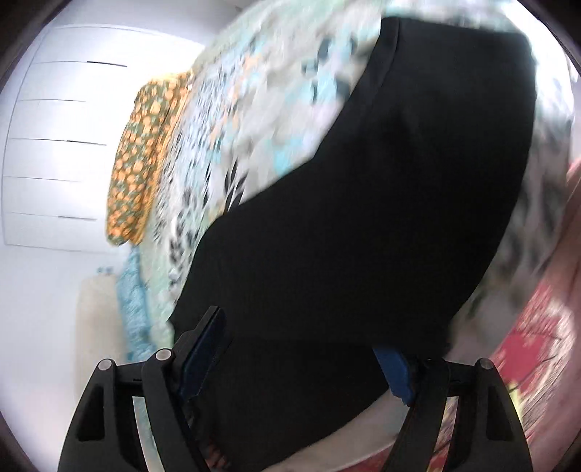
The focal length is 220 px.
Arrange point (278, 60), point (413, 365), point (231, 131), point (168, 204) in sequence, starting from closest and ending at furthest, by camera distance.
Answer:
1. point (413, 365)
2. point (278, 60)
3. point (231, 131)
4. point (168, 204)

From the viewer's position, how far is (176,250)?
0.495 meters

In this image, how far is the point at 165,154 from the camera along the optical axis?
835mm

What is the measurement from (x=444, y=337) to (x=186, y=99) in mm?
1064

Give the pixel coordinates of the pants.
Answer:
(381, 218)

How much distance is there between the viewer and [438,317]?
0.295 feet

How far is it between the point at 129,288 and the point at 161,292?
2.103ft

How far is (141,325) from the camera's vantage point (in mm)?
867

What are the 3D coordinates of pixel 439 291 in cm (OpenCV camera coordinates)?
(7.1, 2.1, 9.1)

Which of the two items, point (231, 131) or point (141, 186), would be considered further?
point (141, 186)

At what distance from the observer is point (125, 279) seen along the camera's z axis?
3.566 ft

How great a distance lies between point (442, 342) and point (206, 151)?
453 mm

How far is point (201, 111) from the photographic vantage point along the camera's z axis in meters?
0.473

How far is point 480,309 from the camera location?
0.076 meters

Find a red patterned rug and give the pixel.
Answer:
(527,363)

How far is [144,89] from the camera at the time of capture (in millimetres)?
624

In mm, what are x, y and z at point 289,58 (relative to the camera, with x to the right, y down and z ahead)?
(-6, -246, 209)

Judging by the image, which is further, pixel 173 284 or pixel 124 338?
pixel 124 338

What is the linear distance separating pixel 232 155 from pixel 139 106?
33.83 inches
